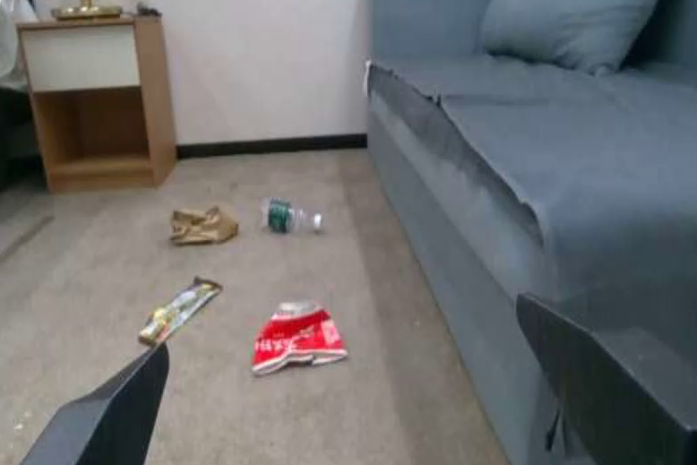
(1) please estimate depth for the small bottle at [282, 218]
Solution: 118.2 cm
(2) Now find how far the red-and-white packet at [300, 336] is from the small bottle at [282, 218].
Solution: 44.7 cm
(3) Looking at this photo, what's the depth of the red-and-white packet at [300, 336]?
Solution: 77.8 cm
(4) how big is the red-and-white packet at [300, 336] lengthwise
Solution: 14.6 cm
